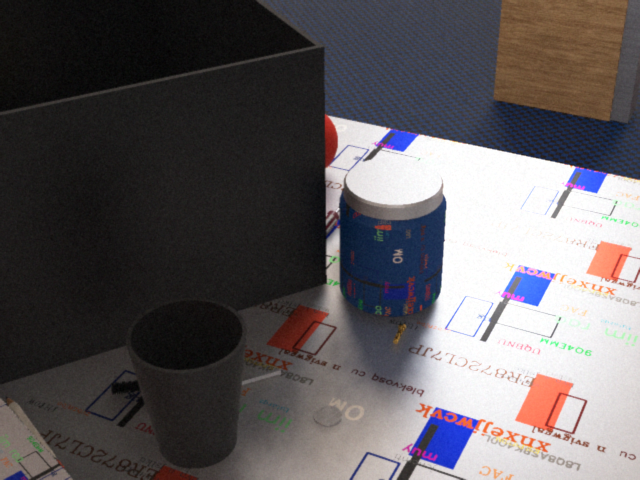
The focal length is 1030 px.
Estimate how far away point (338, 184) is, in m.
1.045
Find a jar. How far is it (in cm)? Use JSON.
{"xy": [392, 236], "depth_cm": 80.8}
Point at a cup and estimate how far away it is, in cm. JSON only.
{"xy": [190, 396], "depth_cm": 66.8}
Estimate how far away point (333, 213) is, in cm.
97.4
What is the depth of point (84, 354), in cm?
81.6
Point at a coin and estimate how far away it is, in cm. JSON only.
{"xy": [327, 416], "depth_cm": 75.6}
